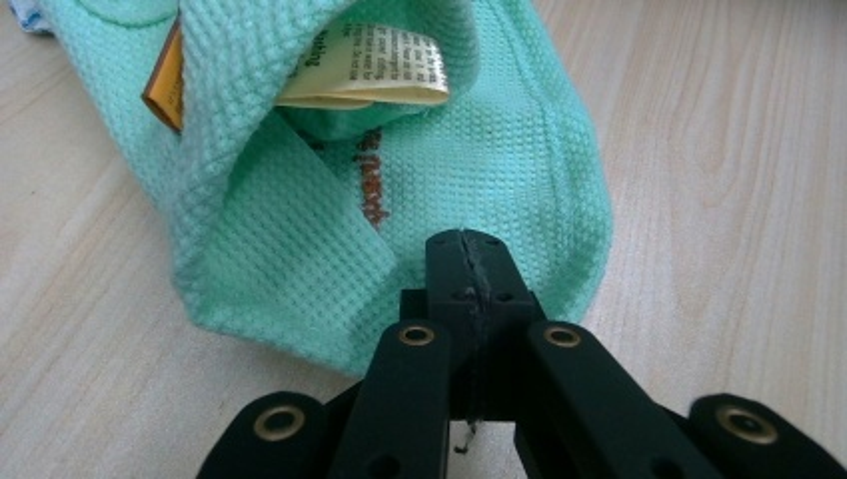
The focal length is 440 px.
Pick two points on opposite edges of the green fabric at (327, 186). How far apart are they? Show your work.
Actual size ~ 11.5 cm
Endpoints: (142, 186), (604, 186)
Apparent size = 604 - 142 = 462 px
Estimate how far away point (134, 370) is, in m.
0.099
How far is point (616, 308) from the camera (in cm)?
12.1
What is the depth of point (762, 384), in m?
0.119
